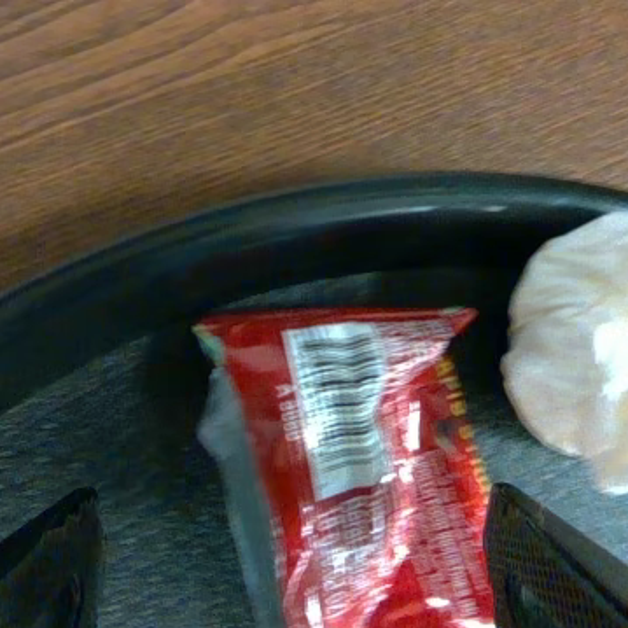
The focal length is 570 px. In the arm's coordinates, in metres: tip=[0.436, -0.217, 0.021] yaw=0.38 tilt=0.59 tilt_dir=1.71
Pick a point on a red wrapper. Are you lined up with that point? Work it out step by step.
Red wrapper: at (338, 376)
Spot straight below the gripper: (289, 509)
Error right in the picture ≈ 0.008 m
Error up in the picture ≈ 0.024 m
Picture right, in the arm's axes = (cos(yaw), sin(yaw)) = (cos(0.38), sin(0.38)) = (0.929, 0.371)
Picture up, in the arm's axes = (-sin(yaw), cos(yaw)) = (-0.371, 0.929)
Move = error right · picture right + error up · picture up = 0.008 · (0.929, 0.371) + 0.024 · (-0.371, 0.929) = (-0.001, 0.025) m
Goal = tip + move = (0.436, -0.217) + (-0.001, 0.025) = (0.435, -0.192) m
Length of the move = √((-0.001)² + 0.025²) = 0.025 m
Lined up (within 0.02 m)? 0.025 ≥ 0.02, so no
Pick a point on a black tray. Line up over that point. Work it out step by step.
Black tray: at (70, 368)
Spot straight below the gripper: (289, 509)
Error right in the picture ≈ -0.042 m
Error up in the picture ≈ 0.024 m
Picture right, in the arm's axes = (cos(yaw), sin(yaw)) = (cos(0.38), sin(0.38)) = (0.929, 0.371)
Picture up, in the arm's axes = (-sin(yaw), cos(yaw)) = (-0.371, 0.929)
Move = error right · picture right + error up · picture up = -0.042 · (0.929, 0.371) + 0.024 · (-0.371, 0.929) = (-0.048, 0.007) m
Goal = tip + move = (0.436, -0.217) + (-0.048, 0.007) = (0.388, -0.210) m
Length of the move = √((-0.048)² + 0.007²) = 0.049 m
Already lined up (within 0.02 m)? 0.049 ≥ 0.02, so no
